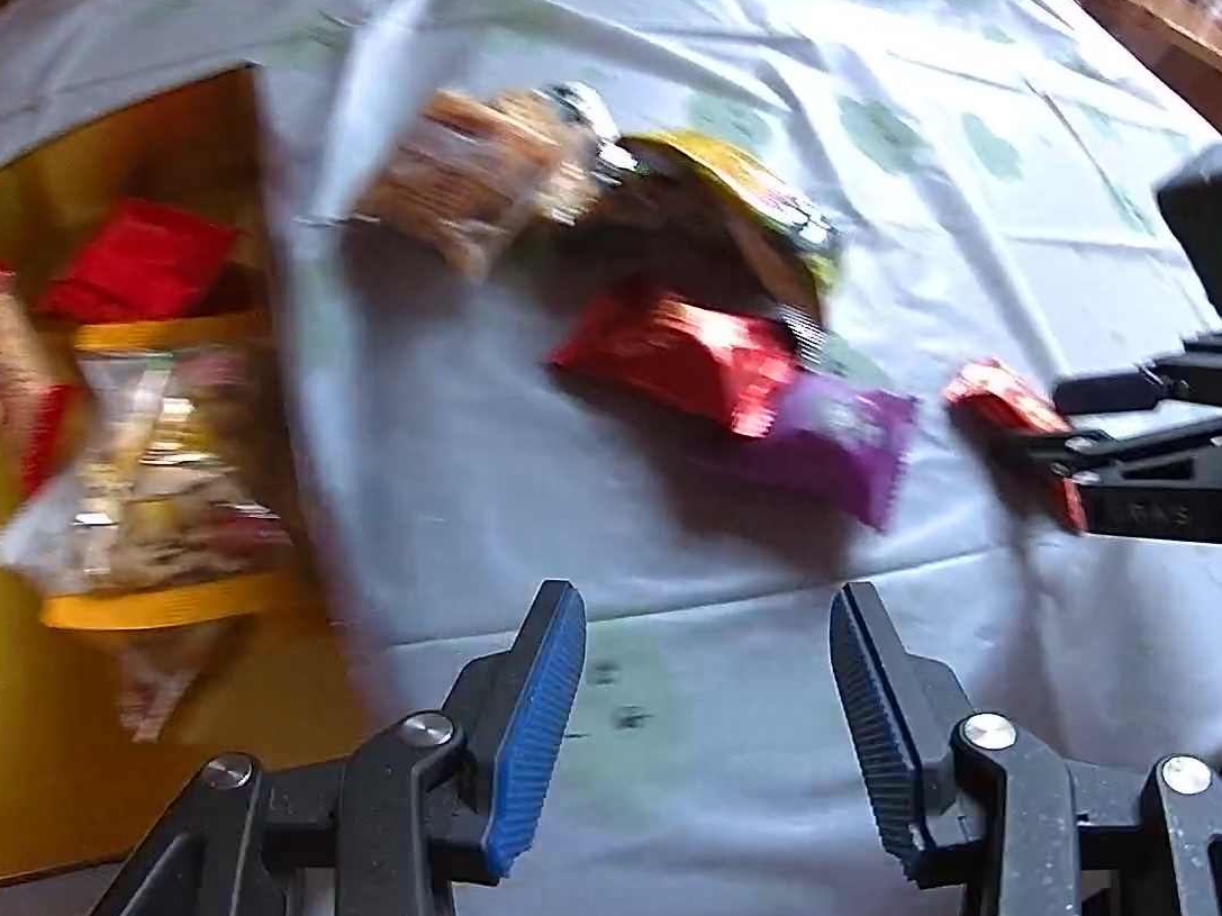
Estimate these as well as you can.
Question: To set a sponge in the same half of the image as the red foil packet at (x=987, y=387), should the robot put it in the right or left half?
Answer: Right.

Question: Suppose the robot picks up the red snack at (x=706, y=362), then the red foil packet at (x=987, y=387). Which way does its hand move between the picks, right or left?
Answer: Right.

